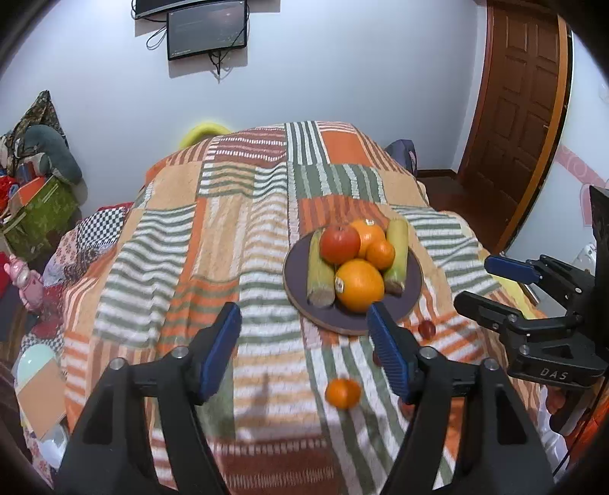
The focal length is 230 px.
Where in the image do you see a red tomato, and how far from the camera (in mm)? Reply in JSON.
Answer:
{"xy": [339, 243], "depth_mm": 270}

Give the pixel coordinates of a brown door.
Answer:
(522, 126)

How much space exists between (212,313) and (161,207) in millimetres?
273

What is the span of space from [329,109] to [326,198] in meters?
1.08

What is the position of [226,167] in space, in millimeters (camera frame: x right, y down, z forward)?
(-168, -167, 464)

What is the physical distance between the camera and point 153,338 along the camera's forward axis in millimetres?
222

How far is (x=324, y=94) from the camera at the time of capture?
3.804ft

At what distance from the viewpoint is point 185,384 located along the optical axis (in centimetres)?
6.1

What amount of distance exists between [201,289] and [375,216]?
330 mm

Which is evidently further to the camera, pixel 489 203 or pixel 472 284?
pixel 489 203

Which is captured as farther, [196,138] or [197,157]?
[196,138]

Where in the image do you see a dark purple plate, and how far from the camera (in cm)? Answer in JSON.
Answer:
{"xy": [297, 289], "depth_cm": 29.9}

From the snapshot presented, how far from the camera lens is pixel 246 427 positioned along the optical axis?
0.561 feet

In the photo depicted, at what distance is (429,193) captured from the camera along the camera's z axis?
169.3 cm

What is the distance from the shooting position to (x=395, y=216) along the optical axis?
42.5cm

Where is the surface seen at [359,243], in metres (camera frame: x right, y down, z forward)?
(0.067, -0.002, 0.283)

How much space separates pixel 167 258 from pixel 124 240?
0.315 feet

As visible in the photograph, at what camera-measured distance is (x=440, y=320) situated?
26.7 centimetres

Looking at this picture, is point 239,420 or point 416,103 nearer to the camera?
point 239,420

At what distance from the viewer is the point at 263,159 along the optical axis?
1.717 feet
